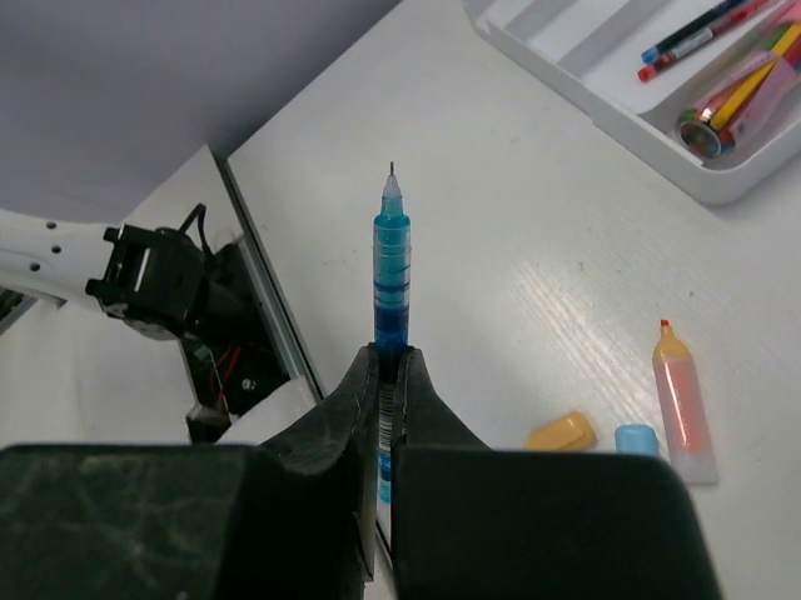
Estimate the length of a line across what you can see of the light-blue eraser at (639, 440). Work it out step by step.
Real size ≈ 2.4 cm
Edge pixels: (616, 440), (656, 440)
Apparent size = 656 − 616 = 40 px
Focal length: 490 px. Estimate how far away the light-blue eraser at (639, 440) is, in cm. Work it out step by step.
Distance = focal length × real size ÷ apparent size = 490 × 2.4 ÷ 40 = 29.4 cm
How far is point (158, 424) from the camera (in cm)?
52.9
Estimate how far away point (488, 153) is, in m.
0.457
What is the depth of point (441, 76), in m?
0.523
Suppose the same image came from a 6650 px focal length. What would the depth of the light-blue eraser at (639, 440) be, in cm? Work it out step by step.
Distance = focal length × real size ÷ apparent size = 6650 × 2.4 ÷ 40 = 399.0 cm
